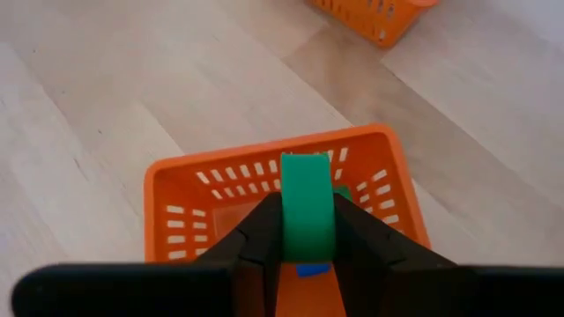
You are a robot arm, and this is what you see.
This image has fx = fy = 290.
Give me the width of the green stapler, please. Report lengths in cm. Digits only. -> 1.7
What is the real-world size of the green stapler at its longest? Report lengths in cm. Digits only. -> 3.6
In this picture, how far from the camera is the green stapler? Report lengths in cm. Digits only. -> 9.2
